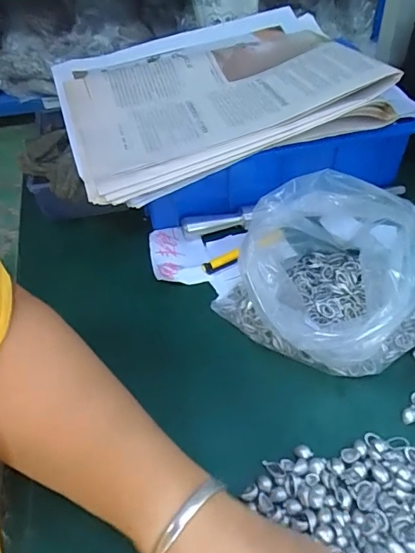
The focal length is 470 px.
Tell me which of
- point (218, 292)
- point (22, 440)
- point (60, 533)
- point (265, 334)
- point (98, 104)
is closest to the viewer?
point (22, 440)

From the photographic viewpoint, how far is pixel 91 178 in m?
0.401

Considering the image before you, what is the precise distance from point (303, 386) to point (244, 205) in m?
0.191

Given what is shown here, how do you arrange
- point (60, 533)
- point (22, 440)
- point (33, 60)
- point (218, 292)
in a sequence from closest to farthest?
point (22, 440) → point (60, 533) → point (218, 292) → point (33, 60)

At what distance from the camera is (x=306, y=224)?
15.97 inches

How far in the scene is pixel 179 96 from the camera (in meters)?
0.471

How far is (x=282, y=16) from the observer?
1.785 ft

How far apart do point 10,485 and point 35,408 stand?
0.345ft

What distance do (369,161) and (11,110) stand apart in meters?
2.353

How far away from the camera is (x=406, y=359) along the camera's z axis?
0.372m

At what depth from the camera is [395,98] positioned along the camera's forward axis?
431mm

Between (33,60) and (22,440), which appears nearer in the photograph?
(22,440)

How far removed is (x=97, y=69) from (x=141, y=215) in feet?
0.652

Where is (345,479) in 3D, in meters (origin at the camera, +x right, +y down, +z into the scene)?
(0.092, 0.135, 0.318)

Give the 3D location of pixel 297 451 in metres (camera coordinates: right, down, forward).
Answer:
(0.063, 0.121, 0.331)

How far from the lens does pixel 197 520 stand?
0.227 metres

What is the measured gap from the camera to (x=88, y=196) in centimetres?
39.0

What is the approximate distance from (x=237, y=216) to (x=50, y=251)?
0.193m

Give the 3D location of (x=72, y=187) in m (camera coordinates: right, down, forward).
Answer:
(-0.125, -0.083, 0.436)

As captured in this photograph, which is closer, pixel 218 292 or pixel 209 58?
pixel 218 292

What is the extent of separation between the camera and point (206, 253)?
465 mm

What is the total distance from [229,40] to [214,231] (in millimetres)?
246

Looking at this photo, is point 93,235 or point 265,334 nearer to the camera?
point 265,334
